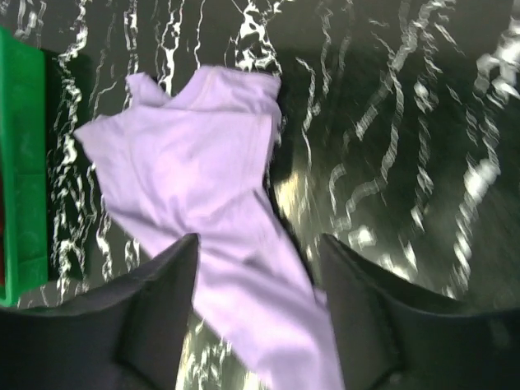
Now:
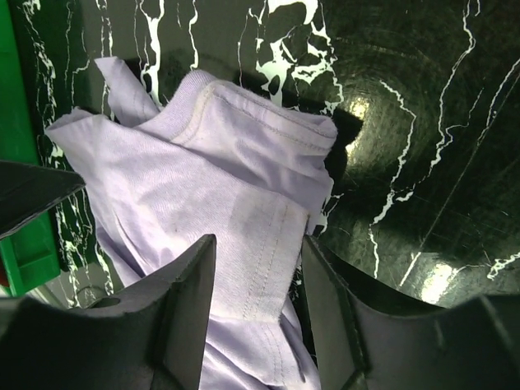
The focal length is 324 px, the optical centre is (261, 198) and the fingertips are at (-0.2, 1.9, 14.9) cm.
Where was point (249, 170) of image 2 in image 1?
[238, 107]
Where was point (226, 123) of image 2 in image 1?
[225, 84]
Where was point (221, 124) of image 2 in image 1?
[222, 85]
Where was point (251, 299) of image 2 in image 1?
[245, 169]
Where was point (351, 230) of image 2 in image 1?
[293, 138]
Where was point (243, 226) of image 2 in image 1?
[237, 134]
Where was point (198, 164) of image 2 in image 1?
[206, 114]
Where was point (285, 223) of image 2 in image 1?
[261, 125]
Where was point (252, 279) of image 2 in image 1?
[244, 158]
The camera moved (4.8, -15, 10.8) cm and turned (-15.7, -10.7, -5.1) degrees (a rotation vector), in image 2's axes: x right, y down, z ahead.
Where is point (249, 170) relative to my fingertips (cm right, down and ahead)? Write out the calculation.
Match in image 1: (238, 107)
Lens distortion: small
Corrected for the turn = (238, 107) rotated by (15.7, 10.7, 5.1) degrees = (314, 0)
Parallax in y = 0 - 170 = -170 px
Pixels from centre = 0 - 198 = -198 px
Depth = (focal length × move down - pixels from centre × move ahead) / parallax = (324 × (-15) - (-198) × 10.8) / (-170) = (-4860 - (-2138.4)) / (-170) = -2721.6 / (-170) = 16.0 cm
Right of the camera = (x - centre x) × depth / focal length = (249 - 261) × 16.0 / 324 = -0.6 cm
Down from the camera = (y - centre y) × depth / focal length = (170 - 198) × 16.0 / 324 = -1.4 cm
Offset = (right, down, depth) - fingertips = (-0.6, -1.4, 16.0) - (-0.2, 1.9, 14.9) = (-0.4, -3.3, 1.1) cm
Would closing now pinch that exact spot? no
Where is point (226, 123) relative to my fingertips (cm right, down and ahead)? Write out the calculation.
Match in image 1: (225, 84)
Lens distortion: small
Corrected for the turn = (225, 84) rotated by (15.7, 10.7, 5.1) degrees = (301, -30)
Parallax in y = -30 - 123 = -153 px
Pixels from centre = -30 - 198 = -228 px
Depth = (focal length × move down - pixels from centre × move ahead) / parallax = (324 × (-15) - (-228) × 10.8) / (-153) = (-4860 - (-2462.4)) / (-153) = -2397.6 / (-153) = 15.7 cm
Right of the camera = (x - centre x) × depth / focal length = (226 - 261) × 15.7 / 324 = -1.7 cm
Down from the camera = (y - centre y) × depth / focal length = (123 - 198) × 15.7 / 324 = -3.6 cm
Offset = (right, down, depth) - fingertips = (-1.7, -3.6, 15.7) - (-0.2, 1.9, 14.9) = (-1.5, -5.5, 0.8) cm
Would closing now pinch that exact spot? no
